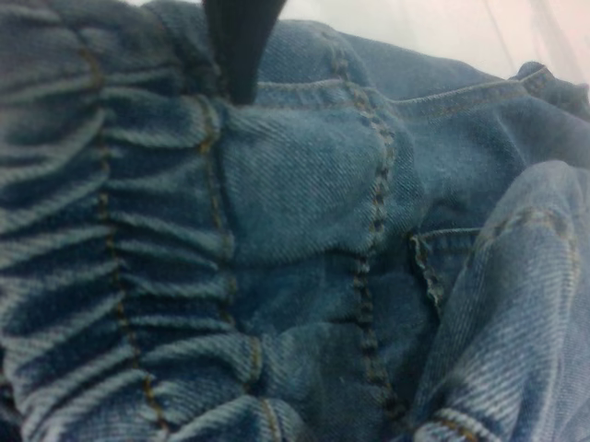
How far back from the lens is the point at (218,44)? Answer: 9.5 cm
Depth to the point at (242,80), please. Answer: 10.9 cm
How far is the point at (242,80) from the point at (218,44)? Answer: 1.5 cm
